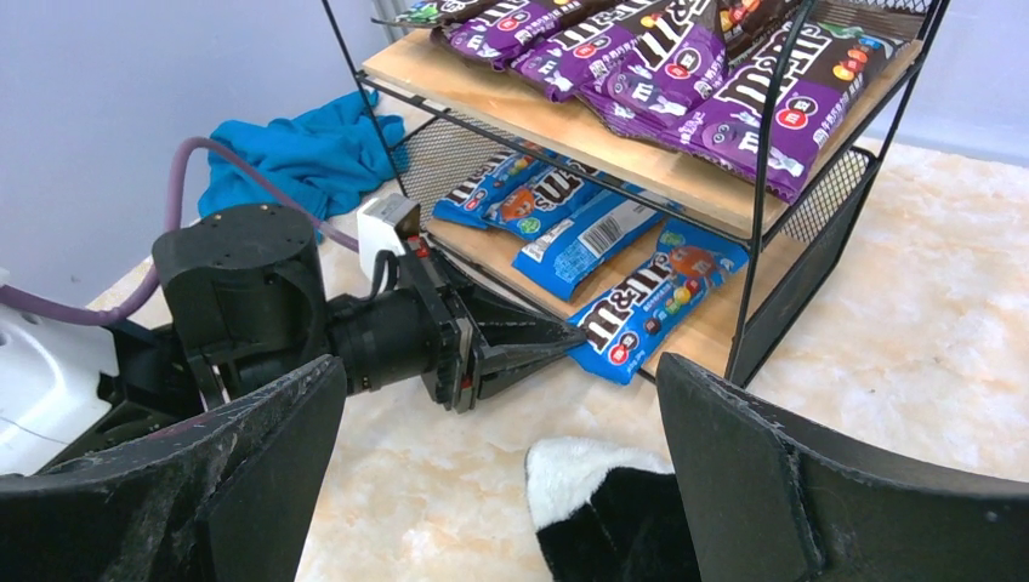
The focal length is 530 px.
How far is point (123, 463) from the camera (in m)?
0.07
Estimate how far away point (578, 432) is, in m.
0.34
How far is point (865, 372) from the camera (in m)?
0.33
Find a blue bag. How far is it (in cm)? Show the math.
Pixel: (609, 223)
Edge pixels: (536, 282), (630, 200)
Size in the image = √((630 − 536)² + (282 − 200)²) = 125 px
True size ≈ 9.6 cm
Depth = focal length × true size ÷ size in the image = 530 × 9.6 ÷ 125 = 40.7 cm
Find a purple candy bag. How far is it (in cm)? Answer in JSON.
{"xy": [576, 55], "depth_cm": 27.3}
